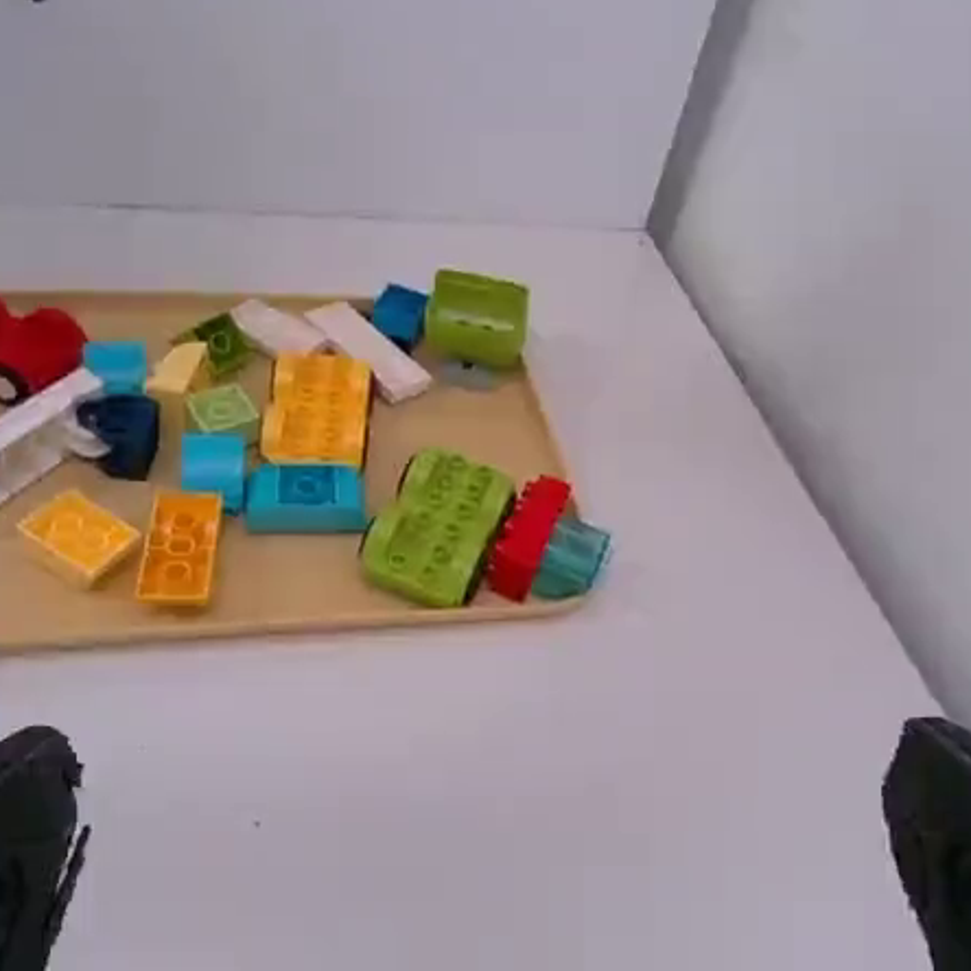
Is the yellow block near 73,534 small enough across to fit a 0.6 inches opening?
no
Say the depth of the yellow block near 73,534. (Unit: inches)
15.8 inches
